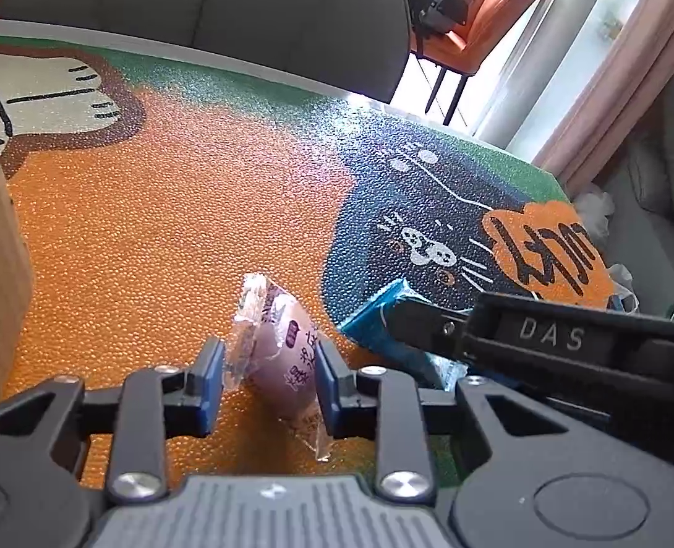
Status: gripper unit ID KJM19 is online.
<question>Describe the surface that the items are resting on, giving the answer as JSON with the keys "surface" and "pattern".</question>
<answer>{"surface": "textured, shiny table covering", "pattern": "colourful cartoon animals"}</answer>
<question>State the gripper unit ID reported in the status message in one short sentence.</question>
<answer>The gripper unit ID is KJM19.</answer>
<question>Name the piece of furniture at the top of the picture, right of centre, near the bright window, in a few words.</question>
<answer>An orange chair</answer>
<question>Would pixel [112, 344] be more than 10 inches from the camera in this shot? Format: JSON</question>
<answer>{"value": false}</answer>
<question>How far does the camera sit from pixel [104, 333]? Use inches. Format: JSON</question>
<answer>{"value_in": 6.6}</answer>
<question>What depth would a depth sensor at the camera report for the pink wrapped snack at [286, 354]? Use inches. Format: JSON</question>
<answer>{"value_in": 5.7}</answer>
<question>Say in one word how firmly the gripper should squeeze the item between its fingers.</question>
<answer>Gently</answer>
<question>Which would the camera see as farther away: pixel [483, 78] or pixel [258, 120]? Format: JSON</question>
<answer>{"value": "pixel [483, 78]"}</answer>
